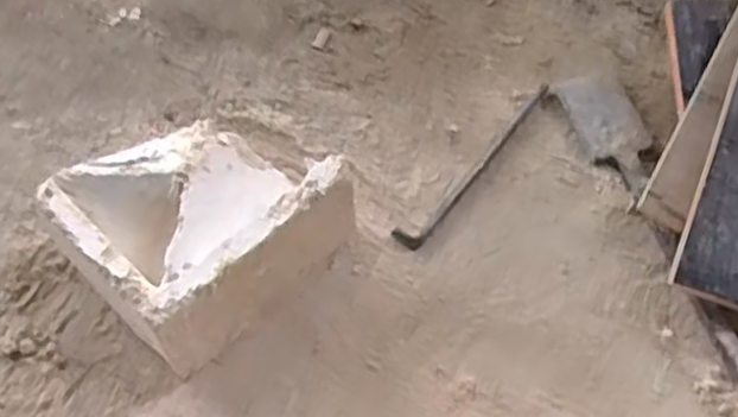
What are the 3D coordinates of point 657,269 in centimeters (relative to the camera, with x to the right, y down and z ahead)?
(25.6, 5.3, 71.2)

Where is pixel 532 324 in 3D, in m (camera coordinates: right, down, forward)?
(0.139, 0.099, 0.685)

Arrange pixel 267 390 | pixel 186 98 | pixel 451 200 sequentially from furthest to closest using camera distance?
pixel 186 98 → pixel 451 200 → pixel 267 390

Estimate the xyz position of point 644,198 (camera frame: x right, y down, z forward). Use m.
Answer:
(0.247, -0.009, 0.719)

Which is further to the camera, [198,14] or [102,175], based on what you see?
[198,14]

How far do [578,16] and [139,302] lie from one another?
0.552 m

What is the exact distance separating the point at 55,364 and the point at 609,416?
45.3 centimetres

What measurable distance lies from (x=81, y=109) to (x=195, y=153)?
0.202 meters

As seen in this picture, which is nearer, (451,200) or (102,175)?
(102,175)

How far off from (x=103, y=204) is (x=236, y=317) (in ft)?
0.470

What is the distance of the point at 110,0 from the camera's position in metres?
0.865

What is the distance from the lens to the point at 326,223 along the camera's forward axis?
0.678 meters

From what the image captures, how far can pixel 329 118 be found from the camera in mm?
798

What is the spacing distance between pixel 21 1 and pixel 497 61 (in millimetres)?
513

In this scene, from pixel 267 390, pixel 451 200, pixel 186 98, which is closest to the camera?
pixel 267 390

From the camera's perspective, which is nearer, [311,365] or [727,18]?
[311,365]

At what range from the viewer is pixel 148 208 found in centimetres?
65.2

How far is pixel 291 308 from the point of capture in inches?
26.70

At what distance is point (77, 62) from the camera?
2.725 ft

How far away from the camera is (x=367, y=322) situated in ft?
2.221

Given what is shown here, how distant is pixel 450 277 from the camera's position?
70.3 centimetres

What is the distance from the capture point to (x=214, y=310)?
61.5 cm

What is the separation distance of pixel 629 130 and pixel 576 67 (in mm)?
93
